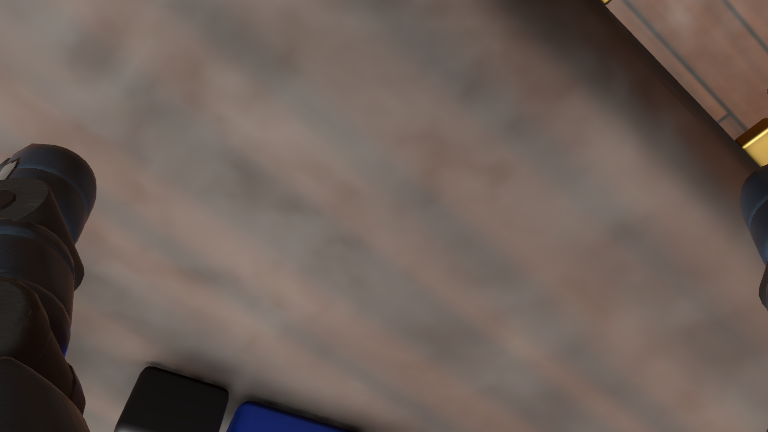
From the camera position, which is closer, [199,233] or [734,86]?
[199,233]

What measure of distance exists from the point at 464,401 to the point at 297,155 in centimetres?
12.3

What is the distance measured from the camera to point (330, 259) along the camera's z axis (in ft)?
0.697

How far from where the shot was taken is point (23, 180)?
0.374ft

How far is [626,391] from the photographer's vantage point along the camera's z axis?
0.243 meters

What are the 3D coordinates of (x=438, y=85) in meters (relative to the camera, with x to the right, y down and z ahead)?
(0.015, -0.036, 0.176)

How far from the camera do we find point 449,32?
16.8 cm

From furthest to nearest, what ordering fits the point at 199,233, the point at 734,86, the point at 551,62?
the point at 734,86 → the point at 199,233 → the point at 551,62

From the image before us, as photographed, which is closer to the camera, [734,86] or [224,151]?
[224,151]

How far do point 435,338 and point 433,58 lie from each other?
10.5 centimetres

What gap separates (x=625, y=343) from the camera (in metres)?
0.229

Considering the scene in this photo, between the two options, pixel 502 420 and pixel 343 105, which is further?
pixel 502 420

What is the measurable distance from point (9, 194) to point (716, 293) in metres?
0.207

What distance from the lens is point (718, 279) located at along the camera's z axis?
8.29 inches

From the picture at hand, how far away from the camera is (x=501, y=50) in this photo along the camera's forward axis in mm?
170

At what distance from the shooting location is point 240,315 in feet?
0.750

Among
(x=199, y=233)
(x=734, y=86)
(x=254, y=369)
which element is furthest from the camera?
(x=734, y=86)

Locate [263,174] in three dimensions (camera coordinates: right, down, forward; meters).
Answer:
(-0.037, -0.013, 0.195)

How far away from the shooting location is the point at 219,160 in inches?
7.59

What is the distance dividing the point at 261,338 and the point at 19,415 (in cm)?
16.8

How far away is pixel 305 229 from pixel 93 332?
9.6 centimetres

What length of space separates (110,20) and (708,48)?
1292 mm

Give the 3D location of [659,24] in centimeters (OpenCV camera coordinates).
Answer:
(52.0, -36.2, 120.1)
